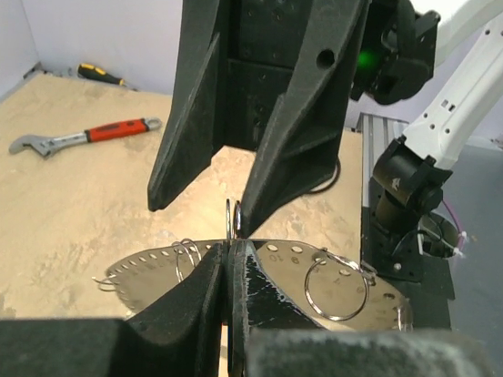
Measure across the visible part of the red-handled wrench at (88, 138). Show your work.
True size ≈ 25.1 cm
Edge pixels: (9, 150), (157, 128)
Size in the image = sqrt((157 - 9)^2 + (150 - 128)^2) = 150 px
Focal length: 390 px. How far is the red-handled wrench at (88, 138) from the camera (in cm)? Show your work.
Distance from the camera = focal length * true size / size in the image = 390 * 25.1 / 150 = 65.3 cm
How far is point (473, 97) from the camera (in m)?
0.437
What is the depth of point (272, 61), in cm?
19.6
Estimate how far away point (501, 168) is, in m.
0.725
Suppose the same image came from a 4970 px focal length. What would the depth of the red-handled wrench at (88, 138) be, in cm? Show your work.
Distance from the camera = focal length * true size / size in the image = 4970 * 25.1 / 150 = 831.6 cm
